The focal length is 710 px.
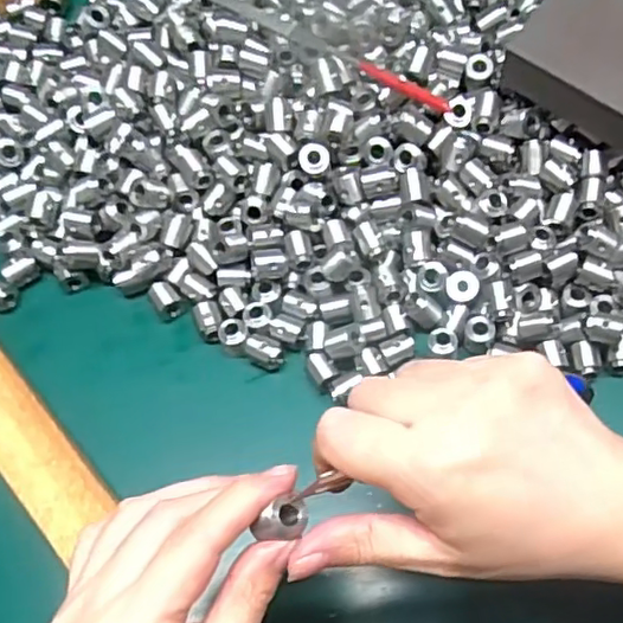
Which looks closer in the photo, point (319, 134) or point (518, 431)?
point (518, 431)

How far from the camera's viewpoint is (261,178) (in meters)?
0.418

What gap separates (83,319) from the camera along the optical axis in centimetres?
42.9

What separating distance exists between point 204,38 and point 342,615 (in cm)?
35.2

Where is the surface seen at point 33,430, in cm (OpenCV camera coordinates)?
(-13.9, 6.2, 37.7)

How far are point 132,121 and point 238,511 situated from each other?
0.277 metres

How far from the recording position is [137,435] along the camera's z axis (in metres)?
0.389

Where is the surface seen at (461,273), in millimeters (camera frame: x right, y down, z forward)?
(82, -20, 381)

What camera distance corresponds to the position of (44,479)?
1.195 feet

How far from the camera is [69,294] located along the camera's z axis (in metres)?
0.435

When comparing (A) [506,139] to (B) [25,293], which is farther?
(B) [25,293]

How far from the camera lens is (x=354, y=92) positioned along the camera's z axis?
17.14 inches

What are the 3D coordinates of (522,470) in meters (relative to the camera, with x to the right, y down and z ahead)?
(0.071, 0.053, 0.225)

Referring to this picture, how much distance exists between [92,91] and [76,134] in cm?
2.7

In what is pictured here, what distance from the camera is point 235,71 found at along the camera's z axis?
0.446 meters

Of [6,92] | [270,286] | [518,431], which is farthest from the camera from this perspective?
[6,92]

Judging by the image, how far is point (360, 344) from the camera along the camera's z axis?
374 millimetres

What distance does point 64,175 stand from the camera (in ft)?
1.502

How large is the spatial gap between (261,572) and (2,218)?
0.298 m

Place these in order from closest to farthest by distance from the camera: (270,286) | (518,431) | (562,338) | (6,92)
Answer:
1. (518,431)
2. (562,338)
3. (270,286)
4. (6,92)

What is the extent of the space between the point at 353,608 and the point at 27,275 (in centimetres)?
26.4

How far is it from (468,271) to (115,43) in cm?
28.0

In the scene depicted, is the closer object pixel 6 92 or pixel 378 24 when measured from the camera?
pixel 378 24
